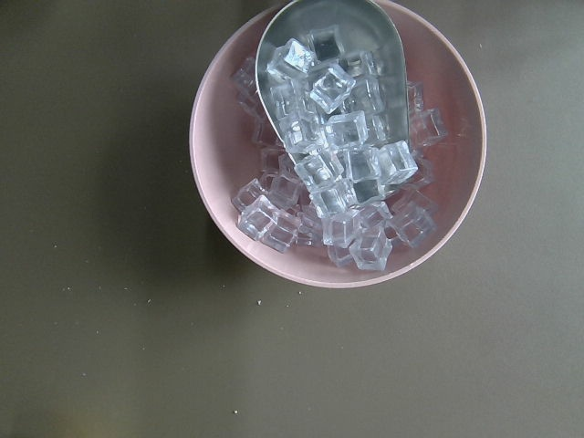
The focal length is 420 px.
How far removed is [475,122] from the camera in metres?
0.286

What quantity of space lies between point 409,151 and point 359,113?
43 mm

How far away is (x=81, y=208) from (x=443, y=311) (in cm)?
33.6

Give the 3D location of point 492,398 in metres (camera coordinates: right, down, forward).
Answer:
(0.177, 0.160, 0.373)

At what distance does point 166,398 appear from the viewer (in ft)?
1.229

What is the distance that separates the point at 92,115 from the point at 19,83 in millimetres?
73

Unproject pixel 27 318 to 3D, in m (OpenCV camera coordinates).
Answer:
(-0.237, 0.091, 0.376)

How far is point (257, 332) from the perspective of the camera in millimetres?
375

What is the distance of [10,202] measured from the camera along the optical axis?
1.238ft

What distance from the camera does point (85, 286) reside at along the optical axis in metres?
0.376

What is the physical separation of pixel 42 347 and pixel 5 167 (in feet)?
0.540

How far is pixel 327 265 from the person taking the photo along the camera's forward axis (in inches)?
12.48

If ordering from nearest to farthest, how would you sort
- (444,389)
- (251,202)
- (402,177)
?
(402,177)
(251,202)
(444,389)

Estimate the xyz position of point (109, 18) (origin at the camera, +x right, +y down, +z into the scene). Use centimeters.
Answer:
(-16.6, -17.9, 37.9)

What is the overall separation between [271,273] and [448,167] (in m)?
0.172

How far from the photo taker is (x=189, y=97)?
37.8 cm

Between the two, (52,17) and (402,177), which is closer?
(402,177)

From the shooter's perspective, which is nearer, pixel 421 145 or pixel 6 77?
pixel 421 145

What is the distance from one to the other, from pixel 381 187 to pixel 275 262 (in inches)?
3.64

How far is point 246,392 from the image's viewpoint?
0.374 meters

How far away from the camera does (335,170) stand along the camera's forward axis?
0.287m

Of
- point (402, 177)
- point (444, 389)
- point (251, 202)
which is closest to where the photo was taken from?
point (402, 177)
